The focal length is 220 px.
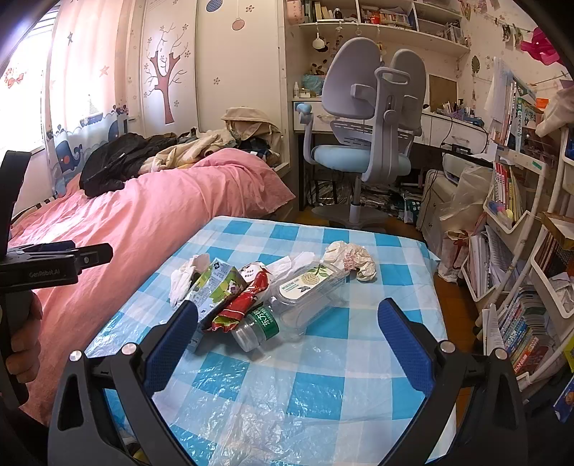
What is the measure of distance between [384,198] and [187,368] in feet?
5.167

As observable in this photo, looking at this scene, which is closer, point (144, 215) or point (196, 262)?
point (196, 262)

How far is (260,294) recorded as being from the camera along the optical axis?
0.262 meters

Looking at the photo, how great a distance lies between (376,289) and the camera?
323mm

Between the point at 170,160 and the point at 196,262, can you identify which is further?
the point at 170,160

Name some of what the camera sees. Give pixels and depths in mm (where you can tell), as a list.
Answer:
- carton (215,287): 267 mm
- grey-blue desk chair (366,143)

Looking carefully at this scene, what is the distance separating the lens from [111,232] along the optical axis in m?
0.410

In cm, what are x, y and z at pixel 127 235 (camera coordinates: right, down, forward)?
(-34.2, -1.1, 38.4)

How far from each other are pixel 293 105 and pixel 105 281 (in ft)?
4.095

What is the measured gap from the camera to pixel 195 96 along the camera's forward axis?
116.5cm

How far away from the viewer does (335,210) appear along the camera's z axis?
1135 millimetres

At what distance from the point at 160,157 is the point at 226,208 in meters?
0.518

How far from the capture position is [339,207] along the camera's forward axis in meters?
1.178

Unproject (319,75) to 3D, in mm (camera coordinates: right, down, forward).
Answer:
(230, -1167, 1229)

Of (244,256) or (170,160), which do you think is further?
(170,160)

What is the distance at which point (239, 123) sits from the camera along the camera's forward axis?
43.41 inches

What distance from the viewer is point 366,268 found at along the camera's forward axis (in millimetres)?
339

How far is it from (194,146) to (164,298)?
78.9 centimetres
